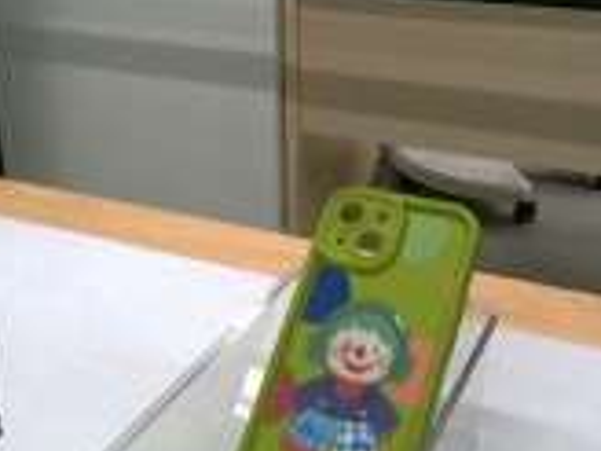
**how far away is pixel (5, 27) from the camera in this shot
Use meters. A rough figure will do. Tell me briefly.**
Pixel (5, 27) has a depth from the camera of 1.86m.

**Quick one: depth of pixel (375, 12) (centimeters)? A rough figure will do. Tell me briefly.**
Measured from the camera, pixel (375, 12) is 151cm away.

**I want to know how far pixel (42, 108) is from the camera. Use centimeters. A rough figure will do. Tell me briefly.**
The z-distance from the camera to pixel (42, 108) is 191cm.

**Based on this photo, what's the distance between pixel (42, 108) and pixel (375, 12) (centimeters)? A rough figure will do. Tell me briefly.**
The segment joining pixel (42, 108) and pixel (375, 12) has a length of 87cm.

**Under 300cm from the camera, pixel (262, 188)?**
yes

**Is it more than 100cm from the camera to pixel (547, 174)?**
yes

